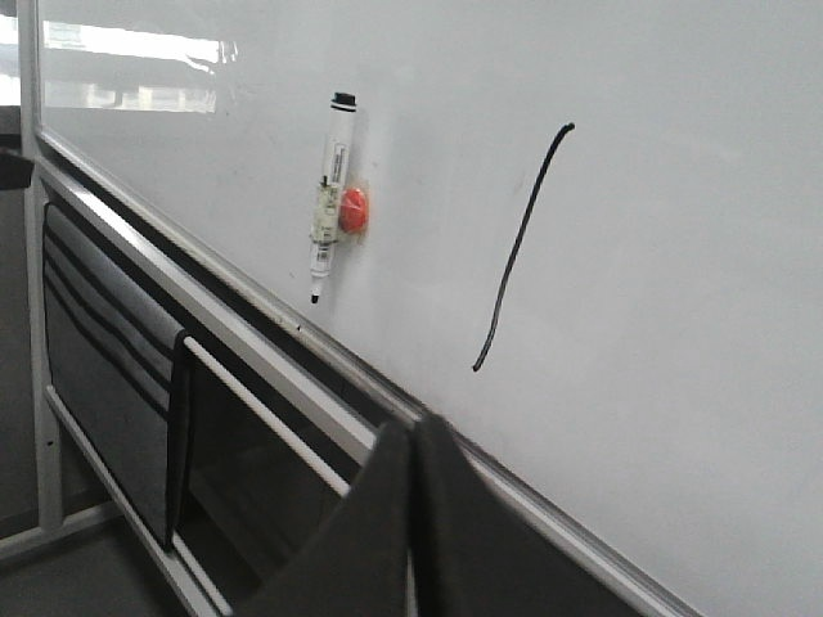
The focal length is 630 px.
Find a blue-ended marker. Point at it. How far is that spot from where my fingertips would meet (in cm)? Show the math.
Where the fingertips would meet: at (420, 466), depth ~ 11.7 cm
Blue-ended marker: at (338, 140), depth ~ 37.4 cm
Ahead = object depth - fingertip depth = 37.4 - 11.7 = 25.7 cm
Right of the fingertips ~ -4.7 cm
Down from the fingertips ~ -12.4 cm
Distance = sqrt(ahead**2 + right**2 + down**2) = sqrt(25.7**2 + (-4.7)**2 + (-12.4)**2) = 28.9 cm
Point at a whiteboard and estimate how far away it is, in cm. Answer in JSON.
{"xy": [647, 386], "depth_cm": 28.1}
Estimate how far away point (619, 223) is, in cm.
27.9
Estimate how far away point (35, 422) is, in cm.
107.2
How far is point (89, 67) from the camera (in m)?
0.690
